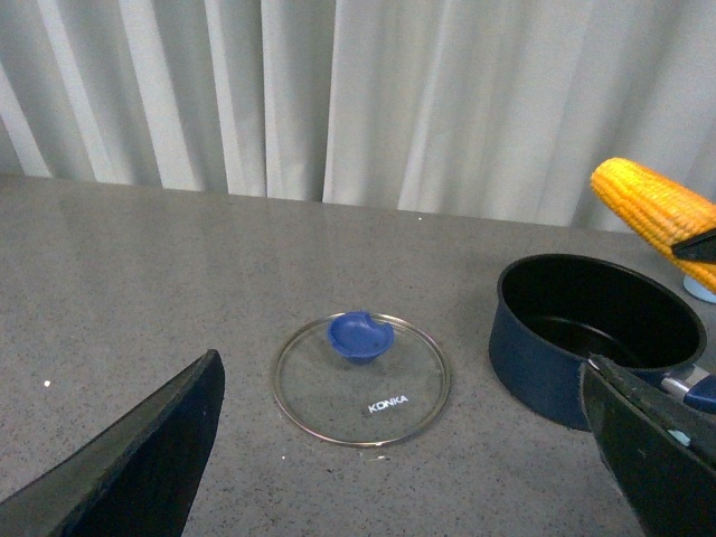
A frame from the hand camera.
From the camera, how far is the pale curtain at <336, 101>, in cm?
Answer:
roughly 65.4 cm
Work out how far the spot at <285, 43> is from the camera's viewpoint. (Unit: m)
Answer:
roughly 0.615 m
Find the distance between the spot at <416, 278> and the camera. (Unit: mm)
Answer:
roughly 580 mm
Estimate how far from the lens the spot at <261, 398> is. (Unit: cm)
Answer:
roughly 40.0 cm
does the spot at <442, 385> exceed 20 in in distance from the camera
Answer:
nope
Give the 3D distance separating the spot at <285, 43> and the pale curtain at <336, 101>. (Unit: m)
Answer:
roughly 0.103 m
